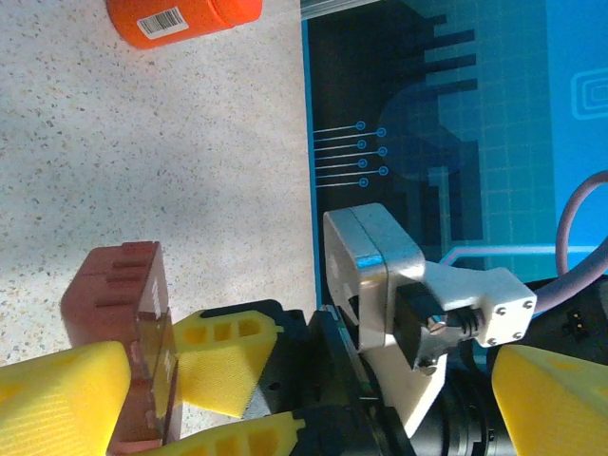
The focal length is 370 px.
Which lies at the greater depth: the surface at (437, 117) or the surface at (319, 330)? the surface at (437, 117)
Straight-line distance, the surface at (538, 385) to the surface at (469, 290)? 4.0 cm
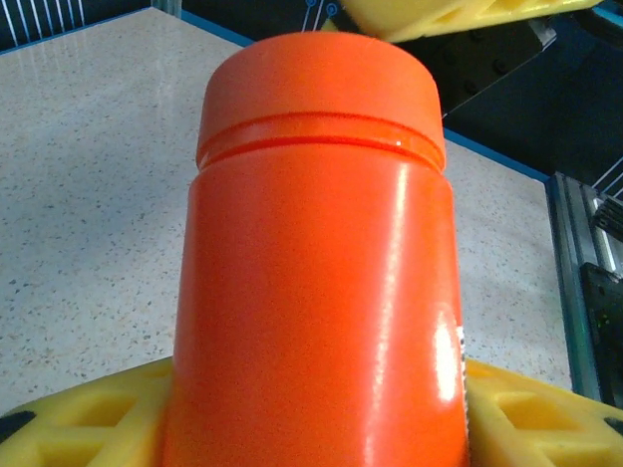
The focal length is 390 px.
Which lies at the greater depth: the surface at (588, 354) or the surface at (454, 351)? the surface at (588, 354)
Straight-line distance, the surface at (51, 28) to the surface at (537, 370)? 71.4 cm
